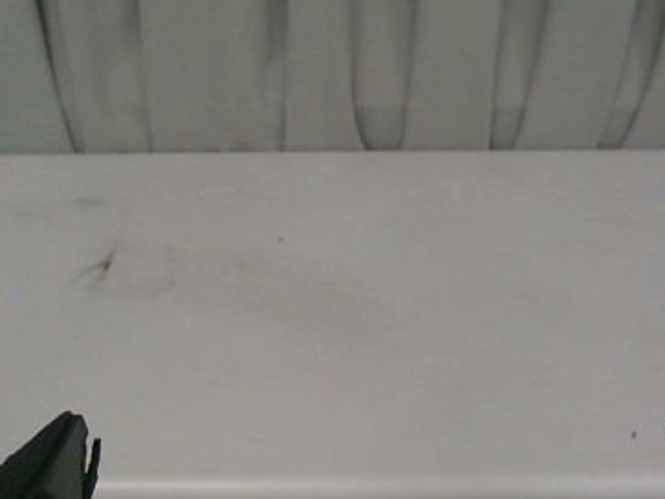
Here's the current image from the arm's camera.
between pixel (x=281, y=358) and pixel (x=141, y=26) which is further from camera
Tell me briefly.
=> Probably pixel (x=141, y=26).
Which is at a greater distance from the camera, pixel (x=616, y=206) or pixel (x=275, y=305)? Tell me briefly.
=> That would be pixel (x=616, y=206).
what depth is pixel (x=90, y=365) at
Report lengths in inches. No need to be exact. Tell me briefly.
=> Depth: 19 in.
